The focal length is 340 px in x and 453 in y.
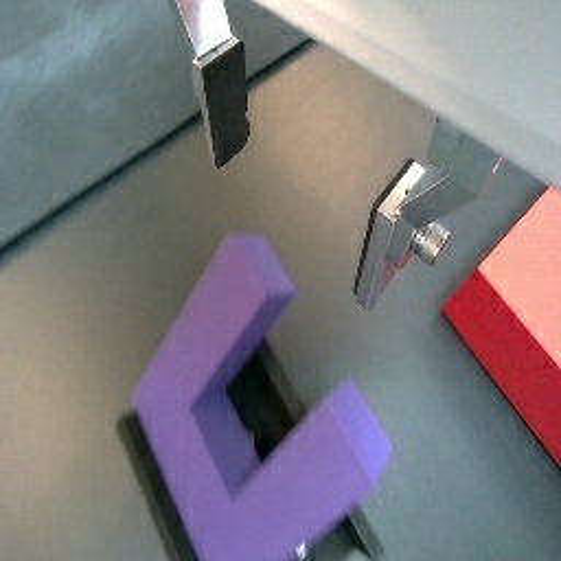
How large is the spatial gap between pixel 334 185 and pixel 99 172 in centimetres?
18.7

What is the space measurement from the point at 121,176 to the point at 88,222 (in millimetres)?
38

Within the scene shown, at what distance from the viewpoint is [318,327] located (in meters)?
0.241

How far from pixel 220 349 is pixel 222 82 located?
89mm

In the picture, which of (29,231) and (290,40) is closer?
(29,231)

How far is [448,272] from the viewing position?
0.837 feet

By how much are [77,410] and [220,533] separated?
0.122 metres

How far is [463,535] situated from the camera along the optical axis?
0.202 metres

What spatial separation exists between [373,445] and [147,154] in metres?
0.245

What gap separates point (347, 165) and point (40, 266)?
0.809 ft

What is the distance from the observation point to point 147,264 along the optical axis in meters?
0.255

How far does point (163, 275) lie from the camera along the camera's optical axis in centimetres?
25.3

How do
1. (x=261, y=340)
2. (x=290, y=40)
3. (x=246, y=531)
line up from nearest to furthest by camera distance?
(x=246, y=531) < (x=261, y=340) < (x=290, y=40)

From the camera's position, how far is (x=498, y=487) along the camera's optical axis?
0.689 ft

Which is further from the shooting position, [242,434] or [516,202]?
[516,202]

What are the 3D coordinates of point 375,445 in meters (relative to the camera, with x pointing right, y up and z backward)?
(0.042, -0.051, -0.140)

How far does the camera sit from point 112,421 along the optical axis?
0.722 feet

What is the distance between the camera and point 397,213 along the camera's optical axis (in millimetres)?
105

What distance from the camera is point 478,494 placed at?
8.21 inches

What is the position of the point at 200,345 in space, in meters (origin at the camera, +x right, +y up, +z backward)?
(-0.036, -0.024, -0.166)

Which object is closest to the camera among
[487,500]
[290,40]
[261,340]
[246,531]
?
[246,531]

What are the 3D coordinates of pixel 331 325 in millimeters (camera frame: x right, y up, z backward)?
(41, -24, -242)

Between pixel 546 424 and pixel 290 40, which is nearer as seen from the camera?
pixel 546 424
